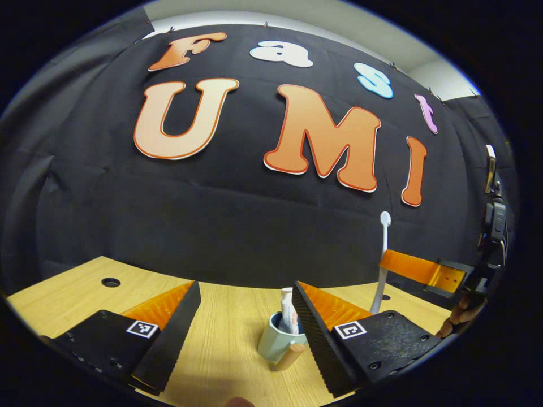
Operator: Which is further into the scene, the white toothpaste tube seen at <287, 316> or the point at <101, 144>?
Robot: The point at <101, 144> is more distant.
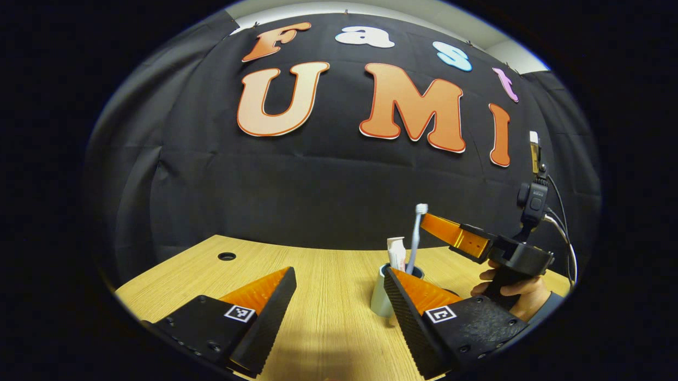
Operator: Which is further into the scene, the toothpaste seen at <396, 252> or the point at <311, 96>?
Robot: The point at <311, 96> is more distant.
